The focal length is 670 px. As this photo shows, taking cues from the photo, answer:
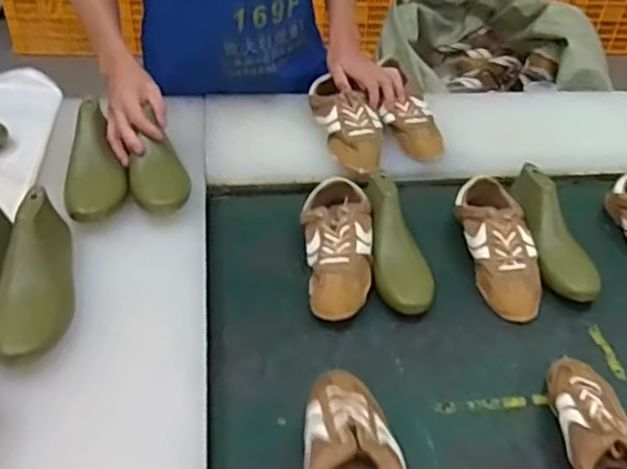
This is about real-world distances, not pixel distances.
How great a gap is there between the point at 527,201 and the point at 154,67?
0.673m

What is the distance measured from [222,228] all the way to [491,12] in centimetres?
119.2

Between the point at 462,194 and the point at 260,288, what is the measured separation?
13.64 inches

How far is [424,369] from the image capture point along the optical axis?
31.88 inches

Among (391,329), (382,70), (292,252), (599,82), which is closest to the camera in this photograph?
(391,329)

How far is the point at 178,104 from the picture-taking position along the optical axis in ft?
3.876

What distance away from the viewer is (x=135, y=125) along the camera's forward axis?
0.983 m

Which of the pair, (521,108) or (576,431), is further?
(521,108)

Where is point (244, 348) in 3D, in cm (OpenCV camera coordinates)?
(-8.4, 14.0, 81.5)

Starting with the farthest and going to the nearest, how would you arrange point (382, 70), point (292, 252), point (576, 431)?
1. point (382, 70)
2. point (292, 252)
3. point (576, 431)

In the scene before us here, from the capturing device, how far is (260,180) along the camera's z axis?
1064 millimetres

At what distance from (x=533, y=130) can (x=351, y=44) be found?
1.217ft

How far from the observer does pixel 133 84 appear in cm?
101.3

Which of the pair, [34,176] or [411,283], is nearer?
[411,283]

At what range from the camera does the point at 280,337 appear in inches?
32.91

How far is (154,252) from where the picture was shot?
881 millimetres

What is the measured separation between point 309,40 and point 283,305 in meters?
0.567

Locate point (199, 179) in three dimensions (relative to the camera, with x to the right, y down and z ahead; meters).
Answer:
(-0.175, -0.085, 1.033)

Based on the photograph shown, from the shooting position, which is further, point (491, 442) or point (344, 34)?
point (344, 34)

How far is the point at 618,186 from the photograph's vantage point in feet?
3.409

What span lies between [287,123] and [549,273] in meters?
0.507

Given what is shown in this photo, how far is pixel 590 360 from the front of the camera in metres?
0.830

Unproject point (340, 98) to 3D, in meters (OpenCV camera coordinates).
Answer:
(0.044, -0.226, 1.108)
